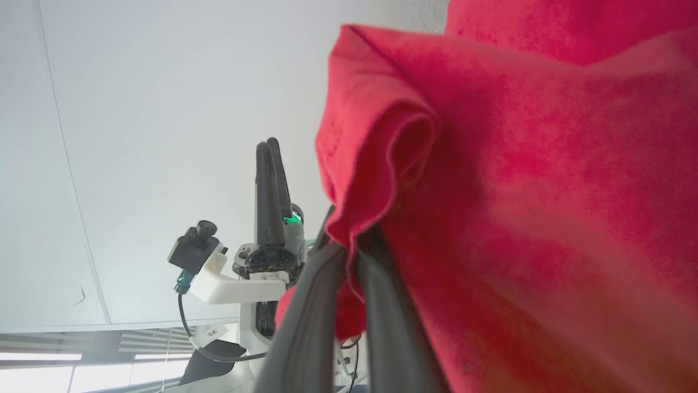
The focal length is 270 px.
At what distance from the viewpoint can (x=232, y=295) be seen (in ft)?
0.709

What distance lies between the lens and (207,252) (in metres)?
0.250

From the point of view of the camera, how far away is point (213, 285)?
22.0 centimetres
